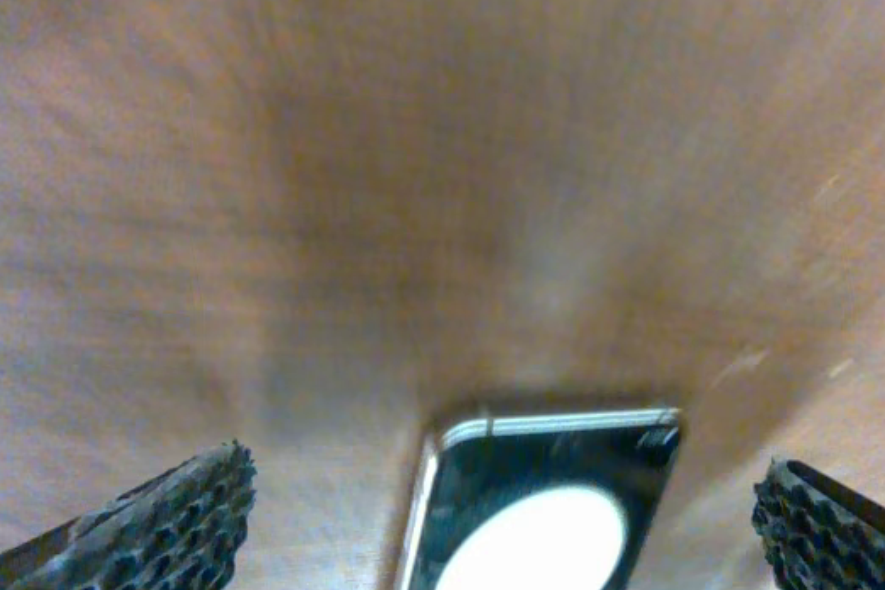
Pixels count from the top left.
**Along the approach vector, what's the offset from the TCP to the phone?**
~2.3 centimeters

